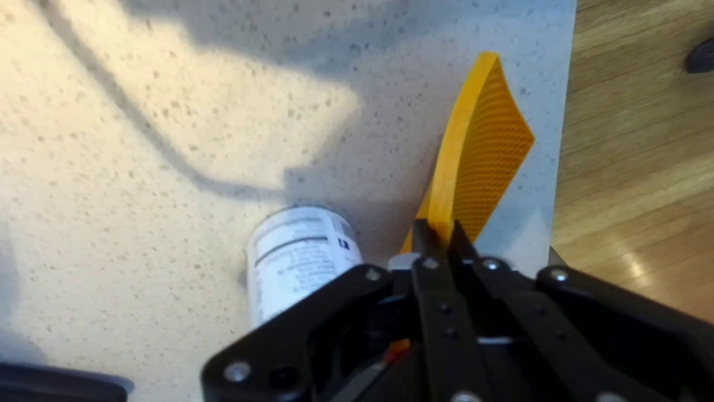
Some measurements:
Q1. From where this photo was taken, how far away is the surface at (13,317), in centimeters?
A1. 25.9 centimeters

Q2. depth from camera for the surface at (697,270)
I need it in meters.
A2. 2.364 meters

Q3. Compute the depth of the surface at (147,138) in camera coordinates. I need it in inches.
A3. 8.3 inches

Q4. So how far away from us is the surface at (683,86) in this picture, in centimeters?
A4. 151.2 centimeters

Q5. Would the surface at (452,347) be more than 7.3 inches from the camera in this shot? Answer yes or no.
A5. no

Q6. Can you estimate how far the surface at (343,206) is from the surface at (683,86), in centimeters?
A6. 178.3 centimeters

